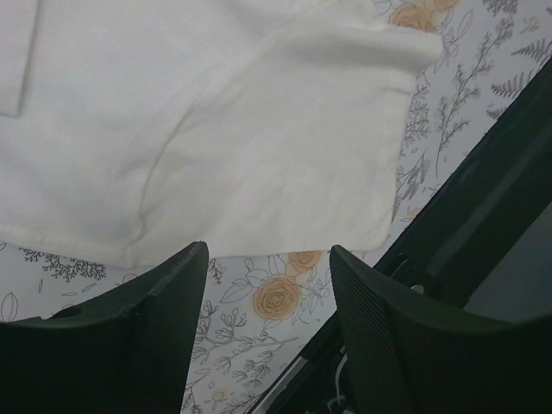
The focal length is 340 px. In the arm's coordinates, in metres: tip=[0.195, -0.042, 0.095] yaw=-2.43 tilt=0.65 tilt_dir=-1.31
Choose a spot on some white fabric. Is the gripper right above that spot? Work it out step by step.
White fabric: at (230, 124)
Going straight down, the gripper lands at: (227, 200)
Gap right in the picture ≈ 0.003 m
Gap up in the picture ≈ 0.050 m
Picture right, in the arm's axes = (cos(yaw), sin(yaw)) = (cos(-2.43), sin(-2.43)) = (-0.757, -0.653)
Picture up, in the arm's axes = (-sin(yaw), cos(yaw)) = (0.653, -0.757)
Move = gap right · picture right + gap up · picture up = 0.003 · (-0.757, -0.653) + 0.050 · (0.653, -0.757) = (0.030, -0.040) m
New position = tip + move = (0.195, -0.042) + (0.030, -0.040) = (0.225, -0.082) m
Distance to move = √(0.030² + (-0.040)²) = 0.050 m
Lined up (within 0.02 m)? 0.050 ≥ 0.02, so no
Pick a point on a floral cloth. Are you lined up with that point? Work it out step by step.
Floral cloth: at (265, 304)
Going straight down, the gripper lands at: (227, 200)
Gap right in the picture ≈ 0.027 m
Gap up in the picture ≈ -0.087 m
Picture right, in the arm's axes = (cos(yaw), sin(yaw)) = (cos(-2.43), sin(-2.43)) = (-0.757, -0.653)
Picture up, in the arm's axes = (-sin(yaw), cos(yaw)) = (0.653, -0.757)
Move = gap right · picture right + gap up · picture up = 0.027 · (-0.757, -0.653) + (-0.087) · (0.653, -0.757) = (-0.077, 0.048) m
New position = tip + move = (0.195, -0.042) + (-0.077, 0.048) = (0.118, 0.006) m
Distance to move = √((-0.077)² + 0.048²) = 0.091 m
Lined up (within 0.02 m)? 0.091 ≥ 0.02, so no
